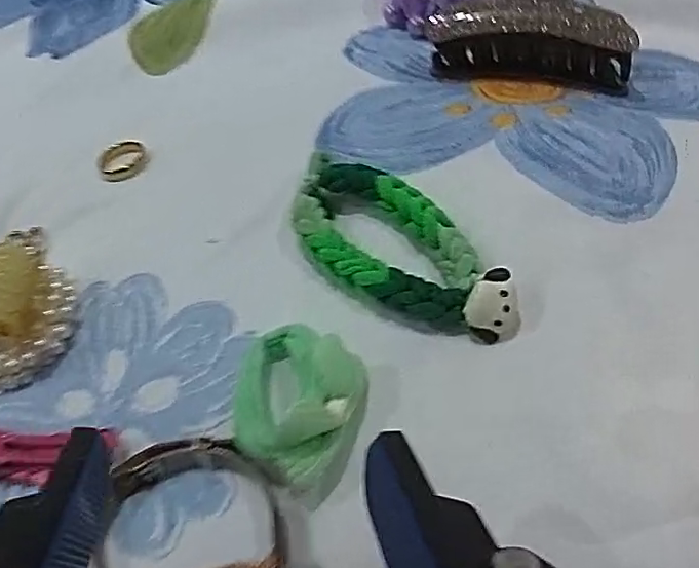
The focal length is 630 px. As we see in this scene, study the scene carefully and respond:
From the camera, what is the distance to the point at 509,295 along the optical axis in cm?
18.6

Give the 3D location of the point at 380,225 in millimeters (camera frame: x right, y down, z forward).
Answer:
(11, -20, 220)

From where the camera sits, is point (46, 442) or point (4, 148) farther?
point (4, 148)

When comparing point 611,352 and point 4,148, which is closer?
point 611,352

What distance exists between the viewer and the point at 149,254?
23.5 cm

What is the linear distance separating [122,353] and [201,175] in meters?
0.09

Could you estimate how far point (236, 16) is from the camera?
1.046 ft

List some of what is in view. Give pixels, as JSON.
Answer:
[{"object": "rose-gold wristwatch", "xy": [209, 563]}, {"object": "gold ring", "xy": [124, 160]}, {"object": "green braided bracelet", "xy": [384, 250]}]

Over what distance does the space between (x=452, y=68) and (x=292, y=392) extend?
164 millimetres

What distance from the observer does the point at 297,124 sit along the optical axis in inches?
10.37

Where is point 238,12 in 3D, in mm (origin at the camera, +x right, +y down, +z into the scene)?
(-56, -149, 320)

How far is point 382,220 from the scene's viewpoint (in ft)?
0.72

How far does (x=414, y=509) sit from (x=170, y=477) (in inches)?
4.18

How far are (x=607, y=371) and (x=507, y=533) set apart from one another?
5.6 centimetres

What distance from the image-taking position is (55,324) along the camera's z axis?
0.709 ft

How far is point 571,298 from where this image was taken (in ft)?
0.62

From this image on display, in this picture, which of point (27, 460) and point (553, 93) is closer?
point (27, 460)

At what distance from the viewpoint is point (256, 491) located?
0.17 m
